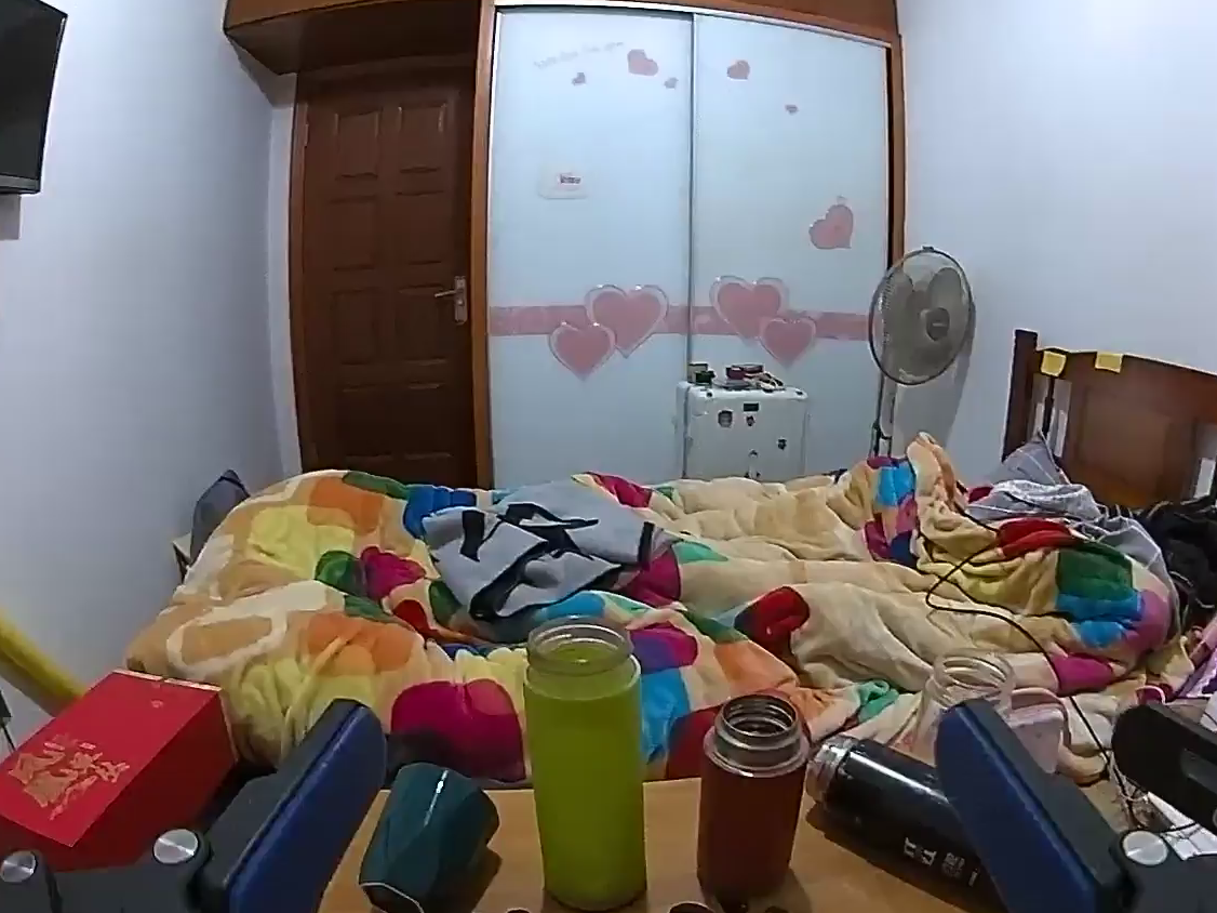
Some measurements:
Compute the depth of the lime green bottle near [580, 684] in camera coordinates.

about 31.8 cm

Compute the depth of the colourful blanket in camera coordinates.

about 82.4 cm

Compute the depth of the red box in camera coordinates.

about 41.0 cm

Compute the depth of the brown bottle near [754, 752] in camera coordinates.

about 33.8 cm

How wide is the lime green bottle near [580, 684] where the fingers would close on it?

about 6.1 cm

